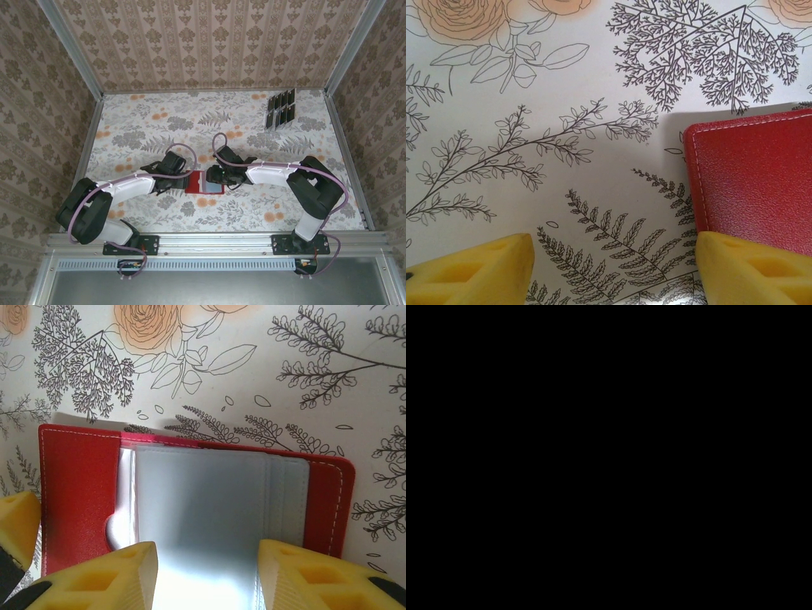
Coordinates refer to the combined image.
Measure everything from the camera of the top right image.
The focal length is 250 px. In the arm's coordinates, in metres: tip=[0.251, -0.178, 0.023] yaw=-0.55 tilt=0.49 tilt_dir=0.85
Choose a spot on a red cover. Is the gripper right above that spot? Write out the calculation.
Red cover: pixel (755, 178)
Where the gripper would land: (613, 235)
Offset right in the image ≈ 0.057 m
Offset up in the image ≈ 0.023 m
Image right, in the arm's axes = (cos(yaw), sin(yaw)) = (cos(-0.55), sin(-0.55)) = (0.853, -0.523)
Image up, in the arm's axes = (-sin(yaw), cos(yaw)) = (0.523, 0.853)
Move = offset right × image right + offset up × image up = 0.057 × (0.853, -0.523) + 0.023 × (0.523, 0.853) = (0.061, -0.010) m
Goal = tip + move = (0.251, -0.178) + (0.061, -0.010) = (0.312, -0.188) m
Distance to move = √(0.061² + (-0.010)²) = 0.062 m
Lined up (within 0.02 m)? 0.062 ≥ 0.02, so no
